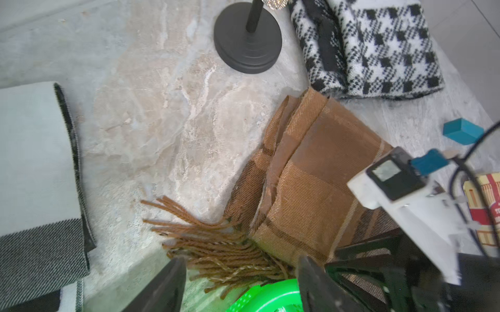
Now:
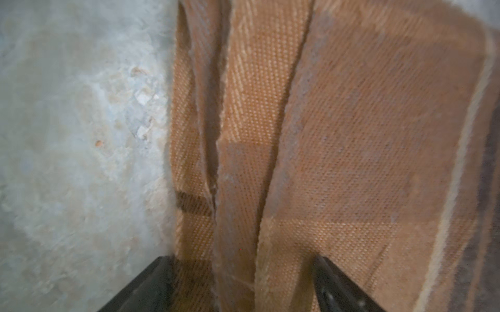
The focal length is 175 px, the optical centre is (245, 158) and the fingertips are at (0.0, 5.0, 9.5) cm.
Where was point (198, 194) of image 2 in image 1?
[268, 148]
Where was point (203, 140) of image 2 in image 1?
[278, 130]
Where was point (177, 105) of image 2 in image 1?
[271, 120]
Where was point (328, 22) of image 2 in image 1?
[324, 114]
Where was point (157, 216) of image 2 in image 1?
[251, 150]
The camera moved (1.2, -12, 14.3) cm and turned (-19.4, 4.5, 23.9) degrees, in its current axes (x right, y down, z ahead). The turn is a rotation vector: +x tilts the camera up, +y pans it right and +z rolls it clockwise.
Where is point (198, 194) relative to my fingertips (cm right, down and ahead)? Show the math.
Same point in image 1: (268, 148)
Lens distortion: small
Corrected for the turn = (268, 148) rotated by (19.4, -4.5, -23.9) degrees = (236, 80)
Shift in y = 80 − 194 = -114 px
Pixels from centre = 80 − 158 = -78 px
Depth = (focal length × move down − pixels from centre × move ahead) / shift = (175 × (-12) − (-78) × 14.3) / (-114) = (-2100 − (-1115.4)) / (-114) = -984.6 / (-114) = 8.6 cm
Right of the camera = (x − centre x) × depth / focal length = (198 − 245) × 8.6 / 175 = -2.3 cm
Down from the camera = (y − centre y) × depth / focal length = (194 − 158) × 8.6 / 175 = 1.8 cm
Offset = (right, down, depth) − fingertips = (-2.3, 1.8, 8.6) − (0.0, 5.0, 9.5) = (-2.3, -3.2, -0.9) cm
If I closed now, would that point be between the fingertips? no
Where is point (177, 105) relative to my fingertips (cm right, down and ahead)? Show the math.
Same point in image 1: (271, 120)
Lens distortion: small
Corrected for the turn = (271, 120) rotated by (19.4, -4.5, -23.9) degrees = (227, 46)
Shift in y = 46 − 105 = -59 px
Pixels from centre = 46 − 158 = -112 px
Depth = (focal length × move down − pixels from centre × move ahead) / shift = (175 × (-12) − (-112) × 14.3) / (-59) = (-2100 − (-1601.6)) / (-59) = -498.4 / (-59) = 8.4 cm
Right of the camera ≈ -3.3 cm
Down from the camera ≈ -2.4 cm
Offset = (right, down, depth) − fingertips = (-3.3, -2.4, 8.4) − (0.0, 5.0, 9.5) = (-3.3, -7.4, -1.1) cm
If I closed now, would that point be between the fingertips? no
